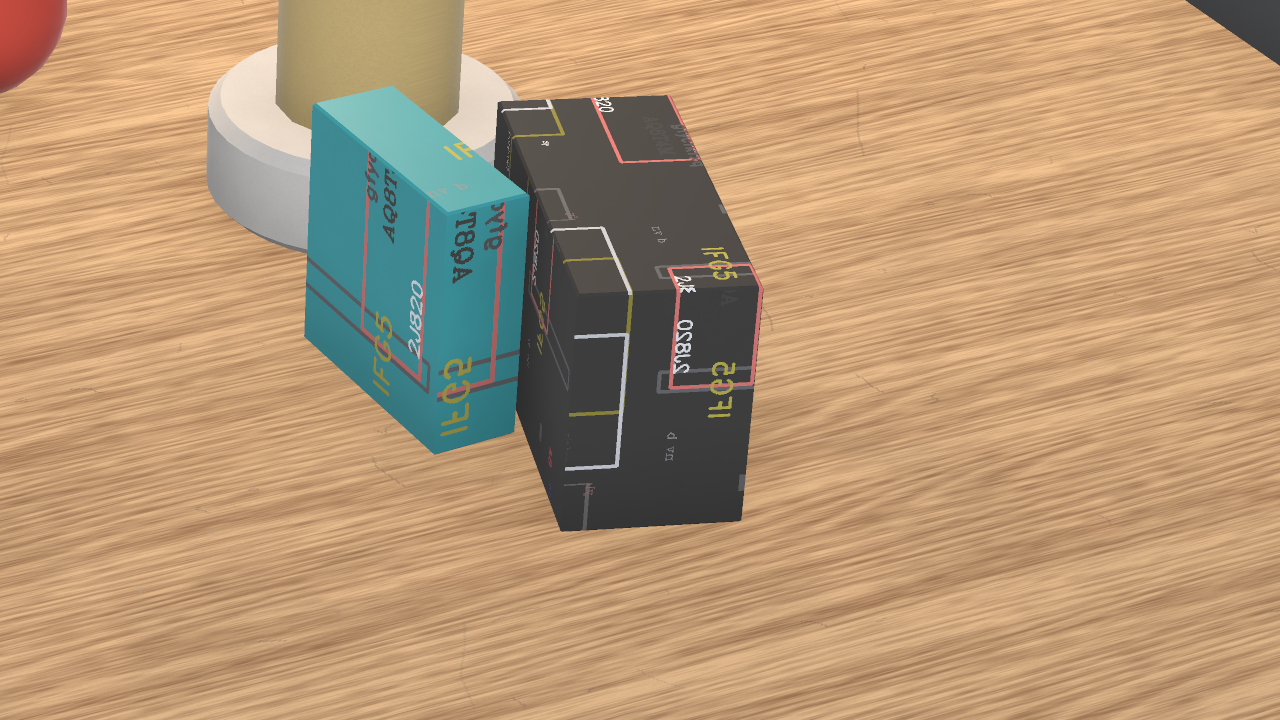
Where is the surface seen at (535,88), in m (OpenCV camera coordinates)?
(-0.037, -0.097, 1.554)

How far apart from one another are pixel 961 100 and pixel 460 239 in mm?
324

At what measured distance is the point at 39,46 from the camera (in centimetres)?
149.6

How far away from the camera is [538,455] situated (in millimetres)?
1328

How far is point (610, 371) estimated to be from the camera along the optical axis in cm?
127.6

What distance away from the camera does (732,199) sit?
4.895ft

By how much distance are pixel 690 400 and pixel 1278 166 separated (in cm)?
34.0

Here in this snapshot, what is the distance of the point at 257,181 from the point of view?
143.1 cm

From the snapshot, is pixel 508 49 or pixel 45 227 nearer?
pixel 45 227

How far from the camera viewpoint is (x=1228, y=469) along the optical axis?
53.56 inches

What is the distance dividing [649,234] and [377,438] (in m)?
0.113

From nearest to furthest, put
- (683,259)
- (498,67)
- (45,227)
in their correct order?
(683,259)
(45,227)
(498,67)

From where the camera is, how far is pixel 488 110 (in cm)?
146.0

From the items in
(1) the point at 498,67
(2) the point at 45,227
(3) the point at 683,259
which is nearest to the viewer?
(3) the point at 683,259

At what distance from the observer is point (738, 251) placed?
1.290 meters

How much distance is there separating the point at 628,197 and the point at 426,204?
6.2 cm

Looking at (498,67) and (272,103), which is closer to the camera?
(272,103)

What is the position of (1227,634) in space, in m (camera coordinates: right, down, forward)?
(0.172, 0.080, 1.279)

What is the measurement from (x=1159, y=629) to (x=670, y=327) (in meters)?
0.169

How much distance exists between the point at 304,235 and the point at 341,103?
92 millimetres

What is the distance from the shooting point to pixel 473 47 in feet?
5.181

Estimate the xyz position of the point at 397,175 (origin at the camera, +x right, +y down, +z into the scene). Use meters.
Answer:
(-0.073, -0.055, 1.312)
